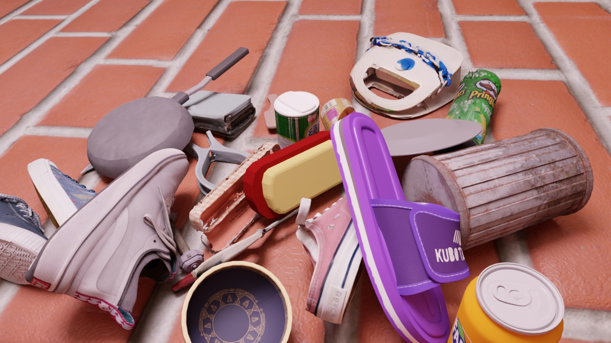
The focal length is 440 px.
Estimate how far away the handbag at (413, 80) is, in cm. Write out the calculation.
Opposite edges: (349, 77), (460, 77)
Actual span parallel to the image plane: about 21.5 cm
Apparent span = 460 - 349 = 111 px
Depth = focal length * actual span / apparent span = 440 * 21.5 / 111 = 85.2 cm
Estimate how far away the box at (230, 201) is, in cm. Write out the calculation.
Opposite edges: (192, 226), (278, 146)
Actual span parallel to the image plane: about 16.8 cm
Apparent span = sqrt((278 - 192)^2 + (226 - 146)^2) = 117 px
Depth = focal length * actual span / apparent span = 440 * 16.8 / 117 = 63.2 cm
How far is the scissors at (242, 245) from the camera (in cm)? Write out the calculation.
Opposite edges: (172, 289), (298, 209)
Actual span parallel to the image plane: about 18.6 cm
Apparent span = sqrt((298 - 172)^2 + (289 - 209)^2) = 149 px
Depth = focal length * actual span / apparent span = 440 * 18.6 / 149 = 54.9 cm
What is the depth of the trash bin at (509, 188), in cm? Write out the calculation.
Opposite edges: (406, 199), (588, 158)
Actual span parallel to the image plane: about 23.9 cm
Apparent span = sqrt((588 - 406)^2 + (199 - 158)^2) = 187 px
Depth = focal length * actual span / apparent span = 440 * 23.9 / 187 = 56.2 cm
